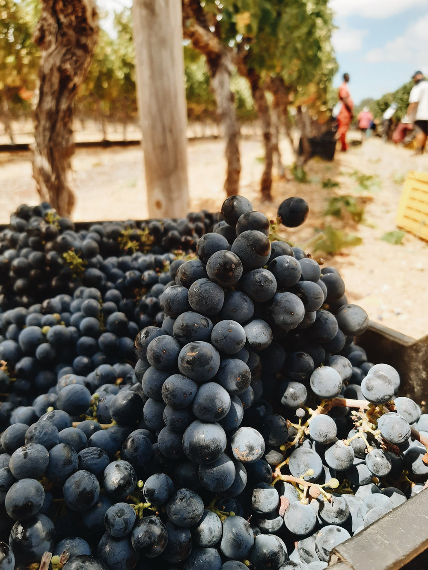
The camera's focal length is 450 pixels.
Say whether the green leaf seen at (336, 241) is located less than 900 mm from the camera that shot this. Return a boolean.
=> false
Say whether pixel (186, 322) is located less than 930 mm from the camera that shot this. Return a boolean.
=> true
Say whether pixel (65, 339) is located less than 200 mm from the camera that shot this. Return a boolean.
=> false
Say whether pixel (66, 150) is located less than 400 mm from the camera that shot this. Return a boolean.
=> false
